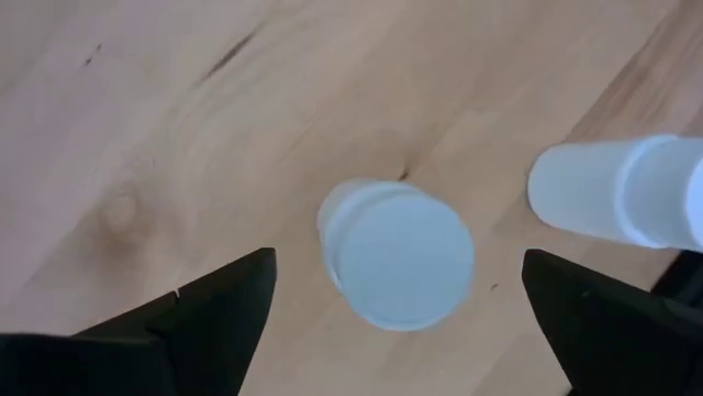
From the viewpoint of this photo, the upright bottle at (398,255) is 3.4 inches away.
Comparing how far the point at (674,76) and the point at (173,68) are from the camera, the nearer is the point at (173,68).
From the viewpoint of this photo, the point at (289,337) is 6.2 inches away.
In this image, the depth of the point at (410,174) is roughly 6.3 inches.
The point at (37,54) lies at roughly 5.3 inches from the camera.
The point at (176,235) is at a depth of 5.8 inches.
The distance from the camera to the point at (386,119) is 6.1 inches.
